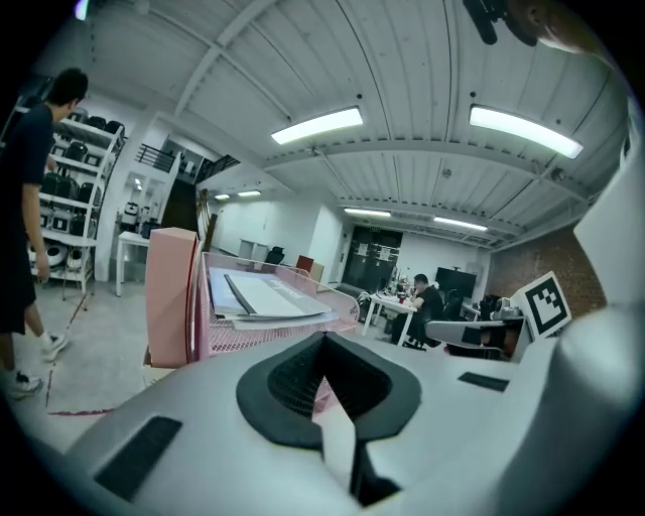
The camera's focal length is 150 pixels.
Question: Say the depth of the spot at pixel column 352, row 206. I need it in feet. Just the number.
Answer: 12.6

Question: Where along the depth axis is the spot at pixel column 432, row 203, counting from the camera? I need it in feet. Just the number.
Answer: 9.2

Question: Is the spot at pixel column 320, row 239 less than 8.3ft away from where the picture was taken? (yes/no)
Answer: No.

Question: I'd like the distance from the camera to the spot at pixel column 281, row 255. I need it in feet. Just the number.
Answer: 10.8

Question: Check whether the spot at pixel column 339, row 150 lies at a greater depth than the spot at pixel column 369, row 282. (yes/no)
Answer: No.

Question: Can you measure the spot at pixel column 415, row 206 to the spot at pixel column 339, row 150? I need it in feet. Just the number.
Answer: 7.3

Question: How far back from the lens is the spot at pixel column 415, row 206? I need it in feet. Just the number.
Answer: 10.2

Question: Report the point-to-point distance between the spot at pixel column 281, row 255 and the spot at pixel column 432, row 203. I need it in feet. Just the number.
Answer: 11.6

